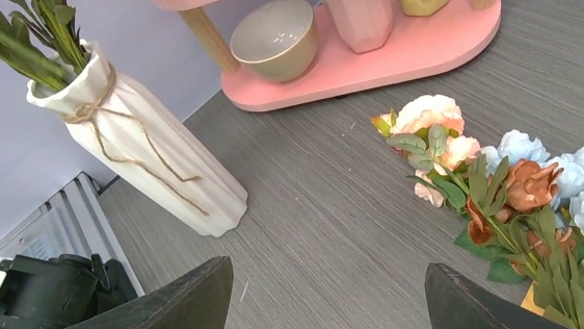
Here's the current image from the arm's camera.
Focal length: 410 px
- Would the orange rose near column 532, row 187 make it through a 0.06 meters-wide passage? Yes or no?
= Yes
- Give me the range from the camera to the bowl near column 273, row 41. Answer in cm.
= 54.5
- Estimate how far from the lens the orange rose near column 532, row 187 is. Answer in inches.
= 11.8
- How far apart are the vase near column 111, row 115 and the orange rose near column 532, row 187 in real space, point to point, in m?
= 0.341
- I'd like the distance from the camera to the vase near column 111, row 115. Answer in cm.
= 33.8
